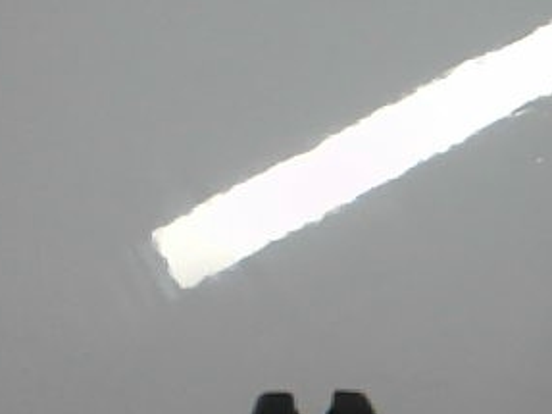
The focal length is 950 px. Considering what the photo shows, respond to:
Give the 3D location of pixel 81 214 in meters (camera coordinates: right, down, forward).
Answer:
(-0.079, 0.003, 0.391)

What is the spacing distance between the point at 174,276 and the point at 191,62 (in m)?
0.100

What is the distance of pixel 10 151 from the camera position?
1.320 ft

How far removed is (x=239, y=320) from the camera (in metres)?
0.373

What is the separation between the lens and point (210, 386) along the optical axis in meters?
0.362

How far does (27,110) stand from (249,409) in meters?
0.160

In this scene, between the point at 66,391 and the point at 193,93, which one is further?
the point at 193,93

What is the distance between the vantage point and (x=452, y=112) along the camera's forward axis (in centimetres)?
40.8

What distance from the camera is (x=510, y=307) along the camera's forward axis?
0.371 meters

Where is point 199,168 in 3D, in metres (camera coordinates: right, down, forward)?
(-0.032, -0.016, 0.400)

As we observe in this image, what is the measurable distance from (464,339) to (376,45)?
0.140m

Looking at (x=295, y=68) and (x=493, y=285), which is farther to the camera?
(x=295, y=68)

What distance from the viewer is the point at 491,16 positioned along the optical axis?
430mm

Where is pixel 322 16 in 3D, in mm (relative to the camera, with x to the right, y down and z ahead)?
(21, -87, 431)

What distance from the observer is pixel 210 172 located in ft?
1.309

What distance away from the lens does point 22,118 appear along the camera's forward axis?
40.8 centimetres

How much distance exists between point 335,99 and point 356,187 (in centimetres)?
4.4

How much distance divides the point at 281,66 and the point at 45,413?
0.576 ft

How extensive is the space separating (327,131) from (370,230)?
49 millimetres

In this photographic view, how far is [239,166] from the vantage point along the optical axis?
1.313 ft

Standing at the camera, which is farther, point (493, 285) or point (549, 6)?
point (549, 6)
